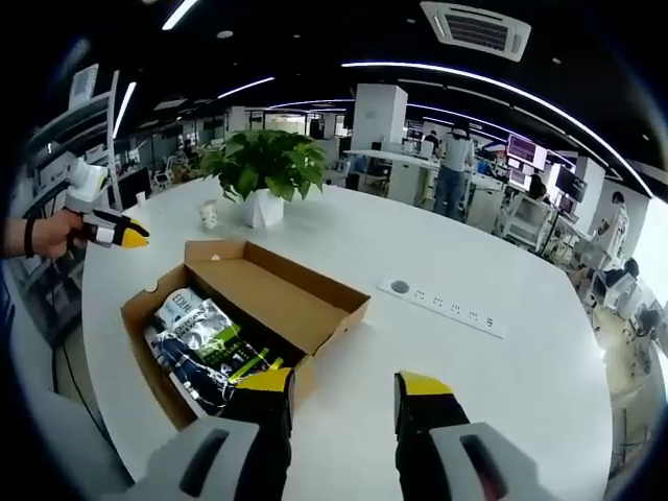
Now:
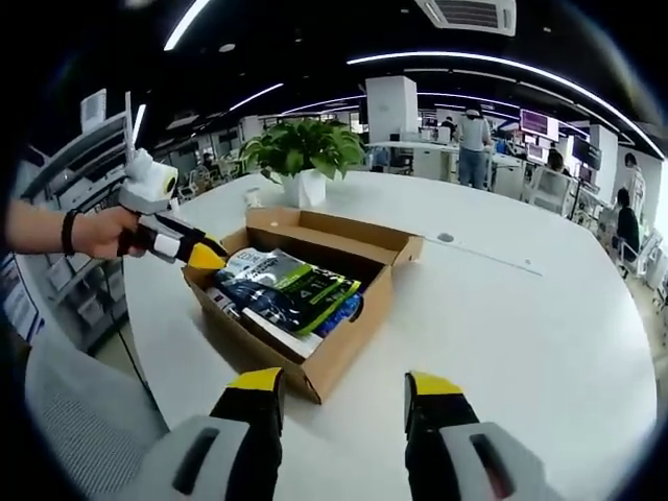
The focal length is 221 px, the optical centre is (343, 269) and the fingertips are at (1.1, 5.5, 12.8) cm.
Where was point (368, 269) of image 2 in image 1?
[291, 351]
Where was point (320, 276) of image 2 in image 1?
[244, 345]
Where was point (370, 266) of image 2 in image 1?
[292, 349]
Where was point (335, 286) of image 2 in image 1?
[256, 361]
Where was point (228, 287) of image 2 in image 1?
[157, 343]
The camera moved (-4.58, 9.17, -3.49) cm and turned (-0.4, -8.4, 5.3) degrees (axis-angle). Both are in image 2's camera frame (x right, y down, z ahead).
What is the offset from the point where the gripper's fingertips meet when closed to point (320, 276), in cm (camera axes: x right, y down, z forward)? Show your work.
Same point in image 1: (244, 345)
Lens distortion: too large to triangulate
Depth: about 28.8 cm
Right of the camera = (x - centre x) * depth / focal length = (320 - 343) * 28.8 / 221 = -3.0 cm
Down from the camera = (y - centre y) * depth / focal length = (276 - 269) * 28.8 / 221 = 0.9 cm
From the fingertips = (right, down, depth) - fingertips = (-3.0, 0.9, 28.8) - (1.1, 5.5, 12.8) = (-4.1, -4.6, 16.0) cm
Is that point where the fingertips would close? no
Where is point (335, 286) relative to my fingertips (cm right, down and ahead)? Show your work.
Same point in image 1: (256, 361)
Lens distortion: too large to triangulate
Depth: about 26.4 cm
Right of the camera = (x - centre x) * depth / focal length = (335 - 343) * 26.4 / 221 = -1.0 cm
Down from the camera = (y - centre y) * depth / focal length = (286 - 269) * 26.4 / 221 = 2.0 cm
From the fingertips = (right, down, depth) - fingertips = (-1.0, 2.0, 26.4) - (1.1, 5.5, 12.8) = (-2.1, -3.5, 13.6) cm
Is that point where the fingertips would close? no
